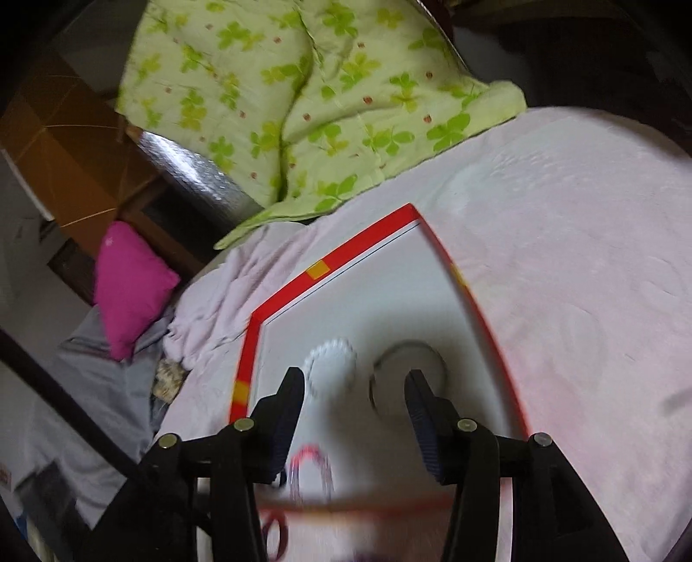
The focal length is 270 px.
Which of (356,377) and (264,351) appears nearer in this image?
(356,377)

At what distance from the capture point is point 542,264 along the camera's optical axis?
0.17 metres

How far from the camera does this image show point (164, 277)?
0.62 meters

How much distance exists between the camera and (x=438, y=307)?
20.8 centimetres

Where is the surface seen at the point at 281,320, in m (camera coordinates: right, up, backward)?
(-0.093, -0.021, -0.348)

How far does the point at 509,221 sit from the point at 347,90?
530 millimetres

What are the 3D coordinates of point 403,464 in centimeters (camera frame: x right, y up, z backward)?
(3.5, -10.7, -15.2)

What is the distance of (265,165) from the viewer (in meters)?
0.63

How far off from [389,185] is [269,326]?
0.991 ft

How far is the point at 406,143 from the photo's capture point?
454mm

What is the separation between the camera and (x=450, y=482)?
0.212 feet

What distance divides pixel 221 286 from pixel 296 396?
0.44 meters

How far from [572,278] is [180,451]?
0.25 metres

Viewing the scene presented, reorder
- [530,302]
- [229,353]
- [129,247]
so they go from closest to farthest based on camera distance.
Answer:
1. [530,302]
2. [229,353]
3. [129,247]

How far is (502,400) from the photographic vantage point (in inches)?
5.44

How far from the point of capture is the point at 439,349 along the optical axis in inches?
7.30

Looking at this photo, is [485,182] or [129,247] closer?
[485,182]

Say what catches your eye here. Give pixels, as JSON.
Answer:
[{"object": "white bead bracelet", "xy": [330, 361]}, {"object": "bangle", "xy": [409, 343]}]
